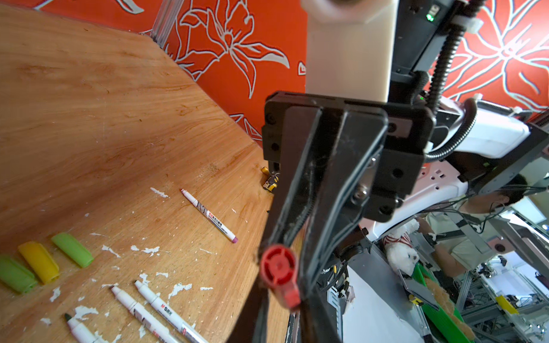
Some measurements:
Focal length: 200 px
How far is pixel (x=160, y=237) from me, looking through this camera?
0.293 meters.
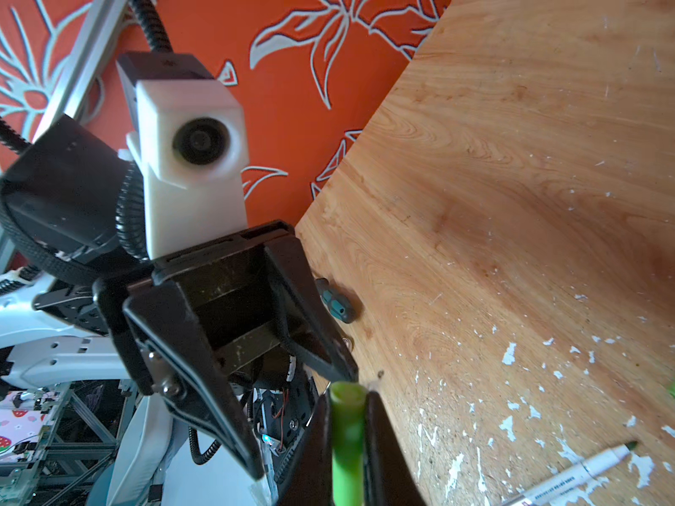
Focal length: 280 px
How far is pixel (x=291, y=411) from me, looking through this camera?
0.431 meters.
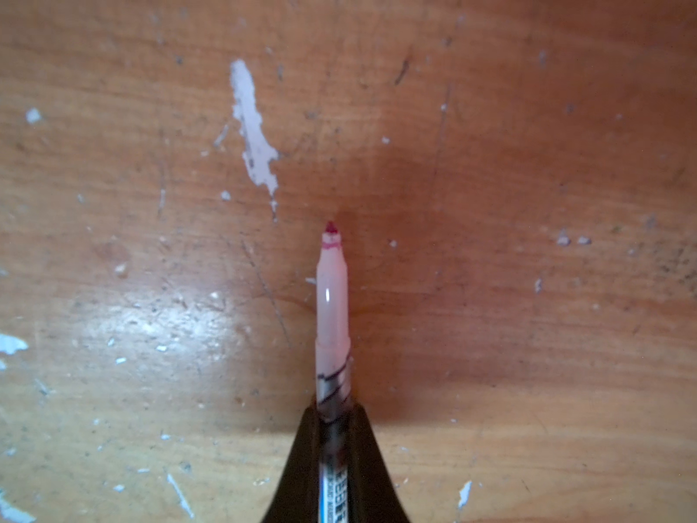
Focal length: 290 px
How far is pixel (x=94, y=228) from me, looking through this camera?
0.072 meters.
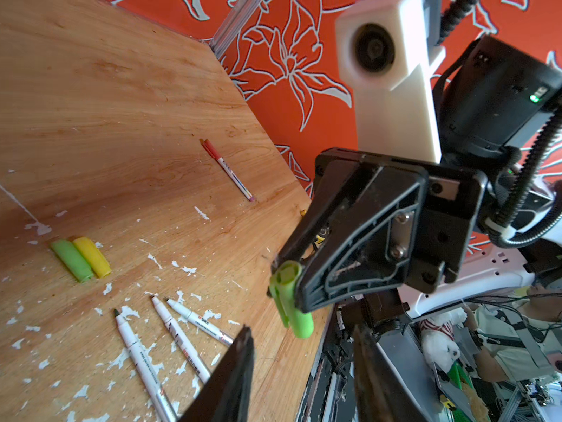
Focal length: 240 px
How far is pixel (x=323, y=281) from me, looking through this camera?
0.101 meters.
